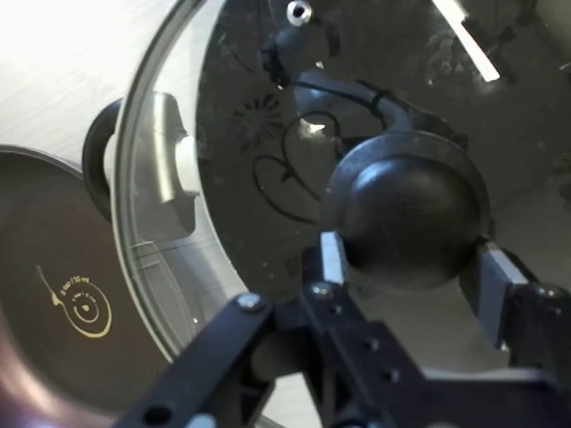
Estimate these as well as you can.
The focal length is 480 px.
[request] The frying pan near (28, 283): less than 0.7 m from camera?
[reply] Yes.
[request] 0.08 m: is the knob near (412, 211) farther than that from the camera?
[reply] Yes.
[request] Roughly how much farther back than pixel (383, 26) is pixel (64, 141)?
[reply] Around 0.237 m.
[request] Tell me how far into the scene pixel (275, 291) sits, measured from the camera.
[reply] Around 0.221 m.
